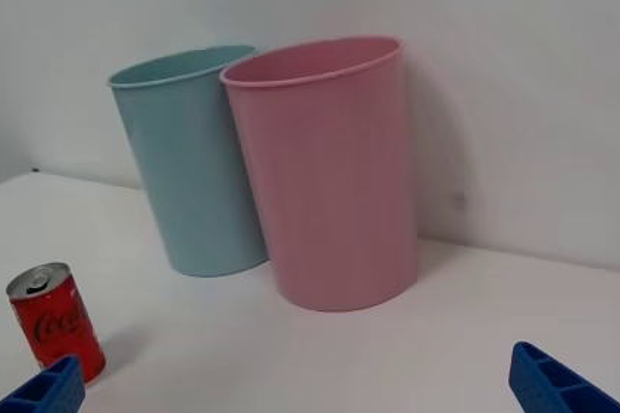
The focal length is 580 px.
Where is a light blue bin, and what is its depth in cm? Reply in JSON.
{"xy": [191, 160], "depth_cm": 57.7}
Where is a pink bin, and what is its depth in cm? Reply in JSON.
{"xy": [329, 169], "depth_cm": 47.8}
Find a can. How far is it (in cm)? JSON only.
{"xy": [55, 322], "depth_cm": 47.0}
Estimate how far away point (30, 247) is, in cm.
79.8
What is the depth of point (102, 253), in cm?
74.2
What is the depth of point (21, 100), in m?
1.06
